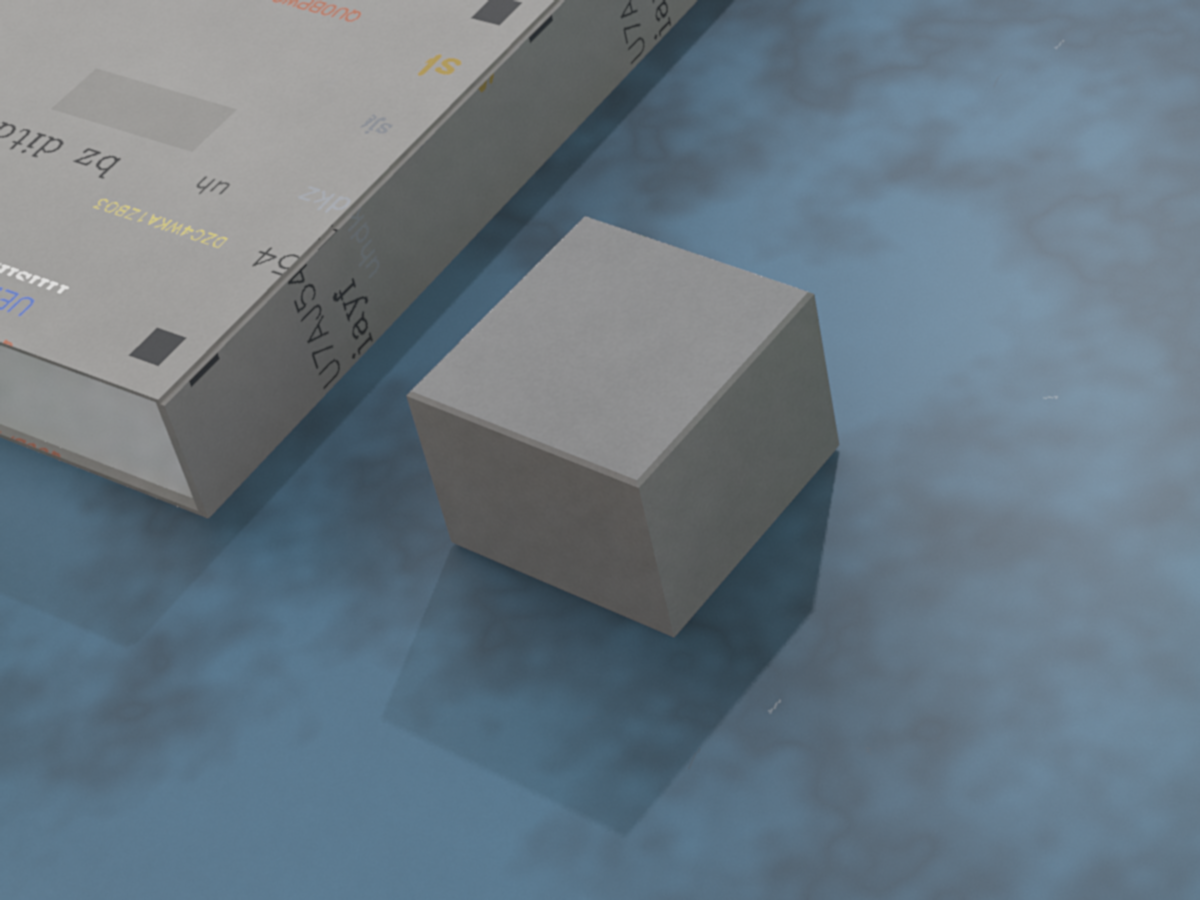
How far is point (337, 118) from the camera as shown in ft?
1.668

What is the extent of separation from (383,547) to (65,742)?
0.199 feet

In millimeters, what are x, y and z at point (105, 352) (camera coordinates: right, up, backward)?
(-83, 16, -472)

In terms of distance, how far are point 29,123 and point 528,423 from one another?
0.145 m

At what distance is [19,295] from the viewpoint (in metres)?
0.488

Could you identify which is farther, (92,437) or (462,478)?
(92,437)

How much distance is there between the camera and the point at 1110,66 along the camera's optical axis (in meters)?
0.524

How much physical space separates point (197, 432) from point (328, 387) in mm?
34

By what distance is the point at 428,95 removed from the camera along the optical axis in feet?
1.669

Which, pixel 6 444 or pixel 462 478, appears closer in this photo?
pixel 462 478

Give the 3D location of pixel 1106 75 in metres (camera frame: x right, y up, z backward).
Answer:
(0.094, 0.069, -0.523)

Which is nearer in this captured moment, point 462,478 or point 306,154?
point 462,478

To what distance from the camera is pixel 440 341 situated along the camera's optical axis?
0.502 meters

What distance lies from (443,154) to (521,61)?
0.026m

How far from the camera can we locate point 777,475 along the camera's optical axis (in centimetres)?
45.0

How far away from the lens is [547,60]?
1.722 feet

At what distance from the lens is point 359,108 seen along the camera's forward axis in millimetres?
509

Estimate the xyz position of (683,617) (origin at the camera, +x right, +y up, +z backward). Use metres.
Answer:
(0.013, -0.026, -0.440)

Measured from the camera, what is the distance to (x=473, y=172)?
20.29 inches

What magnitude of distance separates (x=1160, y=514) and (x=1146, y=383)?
1.18 inches

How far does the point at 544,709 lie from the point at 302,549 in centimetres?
5.9
